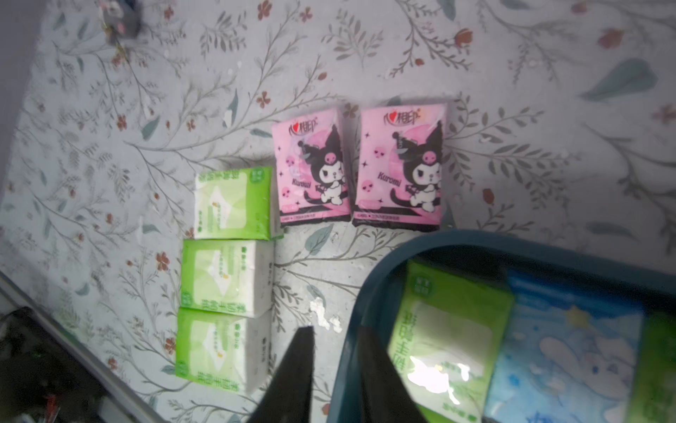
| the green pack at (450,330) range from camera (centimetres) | 12.1 |
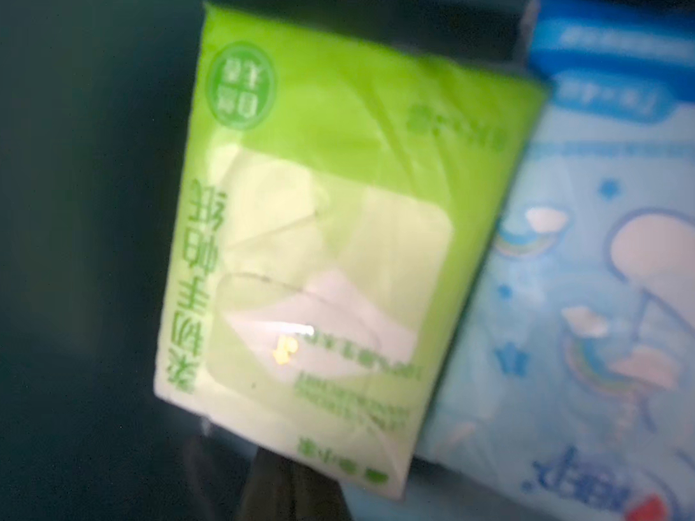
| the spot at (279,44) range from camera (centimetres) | 5.8 |
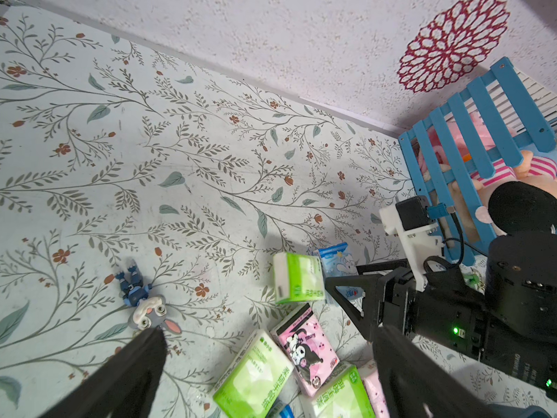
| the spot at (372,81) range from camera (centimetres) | 49.6 |
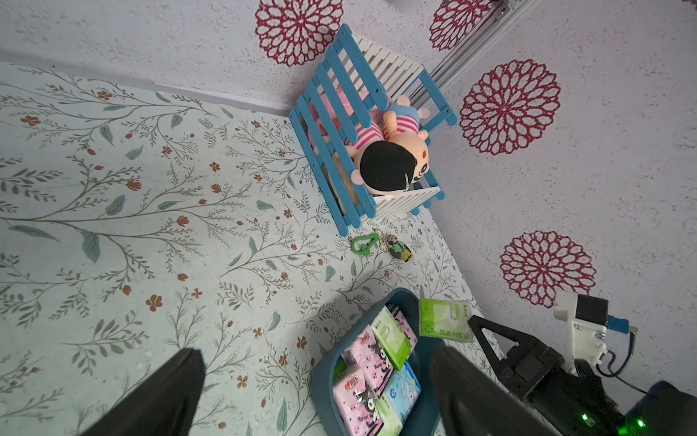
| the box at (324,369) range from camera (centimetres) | 32.6 |
